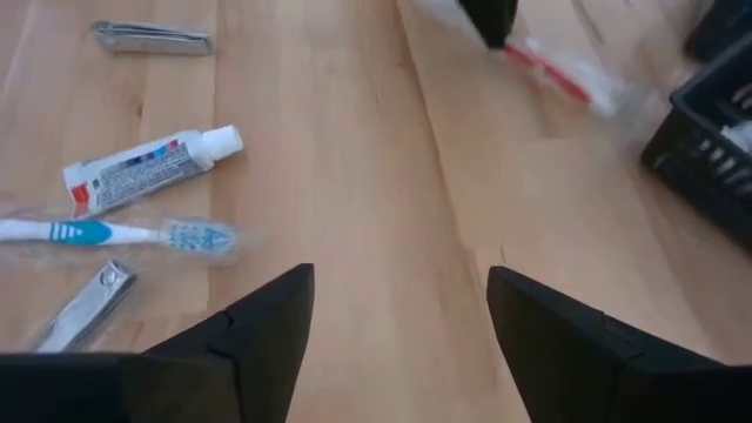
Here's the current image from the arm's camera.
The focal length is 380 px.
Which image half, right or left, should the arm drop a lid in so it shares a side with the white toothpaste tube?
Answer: left
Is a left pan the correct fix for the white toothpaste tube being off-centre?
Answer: yes
